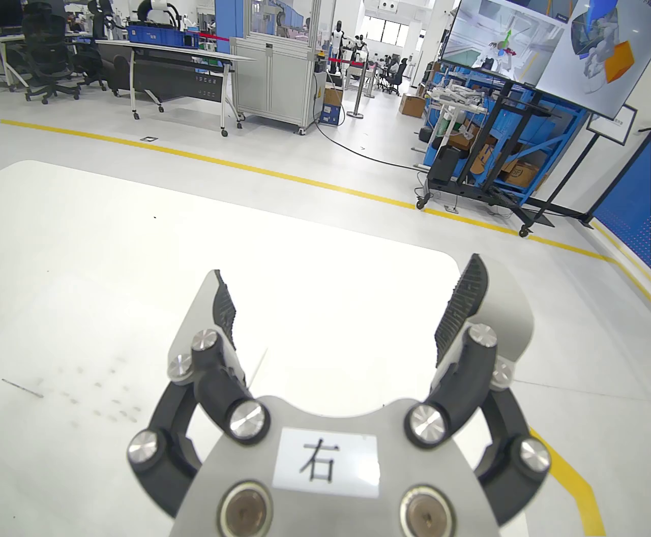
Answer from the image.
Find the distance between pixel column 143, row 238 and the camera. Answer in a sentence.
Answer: Measured from the camera, pixel column 143, row 238 is 39 cm away.
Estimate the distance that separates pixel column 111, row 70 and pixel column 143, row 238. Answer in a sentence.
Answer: The distance separating pixel column 111, row 70 and pixel column 143, row 238 is roughly 421 cm.
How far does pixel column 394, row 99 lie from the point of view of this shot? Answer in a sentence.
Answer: The z-distance from the camera to pixel column 394, row 99 is 575 cm.
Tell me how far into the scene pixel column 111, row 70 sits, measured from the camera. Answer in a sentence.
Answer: Relative to the camera, pixel column 111, row 70 sits at a depth of 277 cm.
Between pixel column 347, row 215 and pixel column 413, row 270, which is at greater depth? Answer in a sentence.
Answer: Of pixel column 347, row 215 and pixel column 413, row 270, the more distant from the viewpoint is pixel column 347, row 215.
